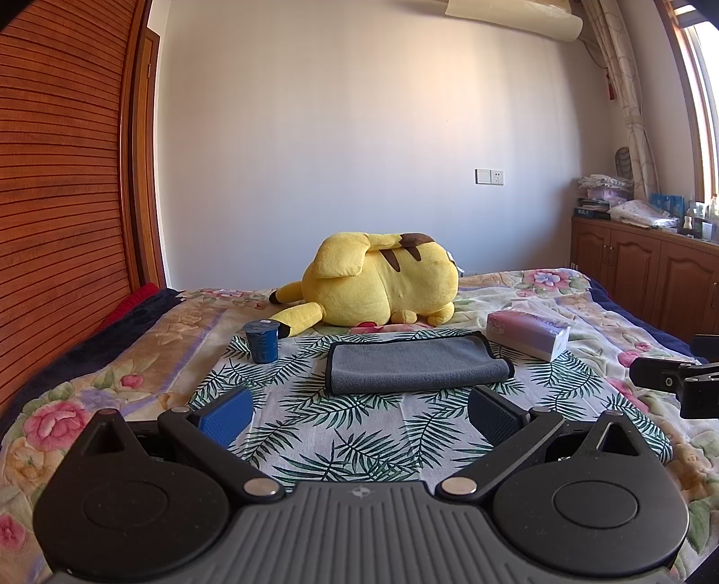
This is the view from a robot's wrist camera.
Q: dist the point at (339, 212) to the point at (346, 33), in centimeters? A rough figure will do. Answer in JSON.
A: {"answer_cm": 105}
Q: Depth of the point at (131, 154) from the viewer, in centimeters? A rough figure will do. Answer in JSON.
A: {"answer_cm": 69}
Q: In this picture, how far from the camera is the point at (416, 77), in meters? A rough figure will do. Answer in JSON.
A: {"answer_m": 1.45}
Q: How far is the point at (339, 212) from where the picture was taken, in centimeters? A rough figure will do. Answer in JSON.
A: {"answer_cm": 168}
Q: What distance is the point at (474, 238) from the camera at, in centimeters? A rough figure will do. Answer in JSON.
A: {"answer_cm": 174}
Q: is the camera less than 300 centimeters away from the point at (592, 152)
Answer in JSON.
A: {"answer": true}
